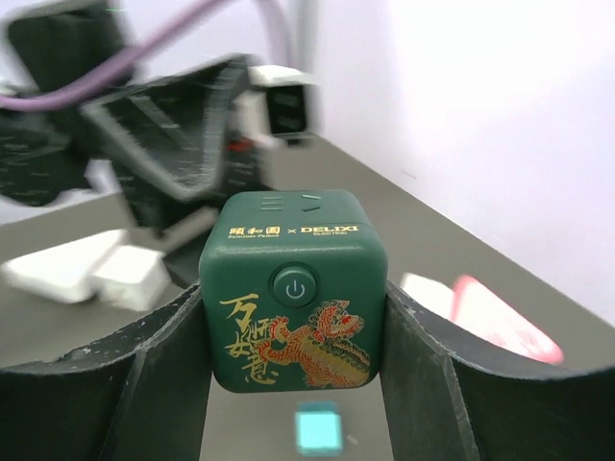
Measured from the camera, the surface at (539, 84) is 492 millimetres away.
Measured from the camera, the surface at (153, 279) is 497 millimetres away.
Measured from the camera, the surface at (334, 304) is 113 millimetres away.
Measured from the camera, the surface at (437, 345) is 83 millimetres away.
